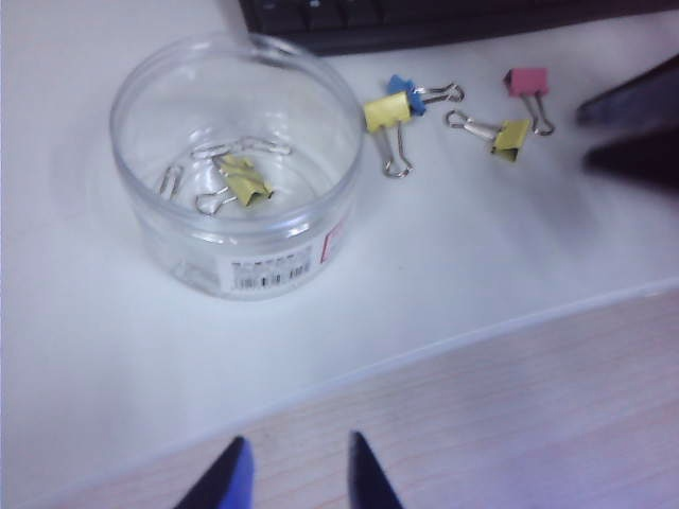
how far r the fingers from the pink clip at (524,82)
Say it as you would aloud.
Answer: two hundred ninety-four millimetres
